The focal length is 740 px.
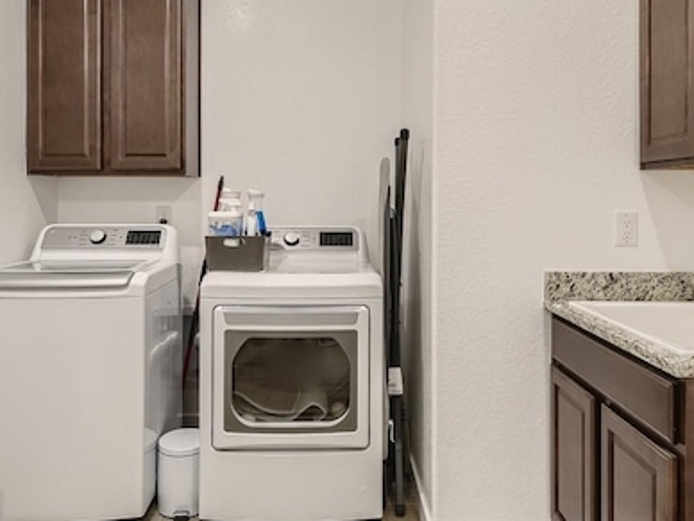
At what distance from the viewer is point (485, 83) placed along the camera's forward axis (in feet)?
8.39

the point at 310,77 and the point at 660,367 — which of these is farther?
the point at 310,77

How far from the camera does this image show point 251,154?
381cm

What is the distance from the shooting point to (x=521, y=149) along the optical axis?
2.58 meters

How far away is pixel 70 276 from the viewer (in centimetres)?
274

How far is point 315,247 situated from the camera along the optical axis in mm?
3451

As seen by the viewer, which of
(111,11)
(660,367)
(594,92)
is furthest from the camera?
(111,11)

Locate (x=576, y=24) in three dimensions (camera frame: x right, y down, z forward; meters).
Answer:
(0.80, -0.82, 2.54)

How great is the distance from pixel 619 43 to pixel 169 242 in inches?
83.1

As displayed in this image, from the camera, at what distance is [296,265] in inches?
130

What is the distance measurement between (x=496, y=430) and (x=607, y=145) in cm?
107

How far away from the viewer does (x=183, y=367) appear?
3.73m

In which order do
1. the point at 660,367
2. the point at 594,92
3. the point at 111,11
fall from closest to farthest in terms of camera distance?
the point at 660,367
the point at 594,92
the point at 111,11

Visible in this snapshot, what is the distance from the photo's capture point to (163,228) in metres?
3.47

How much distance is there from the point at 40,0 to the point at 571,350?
277cm

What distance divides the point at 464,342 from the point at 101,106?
6.56 feet

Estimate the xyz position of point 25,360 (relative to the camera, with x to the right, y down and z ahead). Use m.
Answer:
(-1.18, 0.37, 2.71)

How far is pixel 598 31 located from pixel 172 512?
2412 mm

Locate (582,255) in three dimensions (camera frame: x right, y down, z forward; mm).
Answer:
(823, -21, 2604)

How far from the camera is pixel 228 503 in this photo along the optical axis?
9.28 feet

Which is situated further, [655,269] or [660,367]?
[655,269]

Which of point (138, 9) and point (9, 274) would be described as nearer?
point (9, 274)

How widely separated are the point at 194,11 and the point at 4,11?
0.88 m
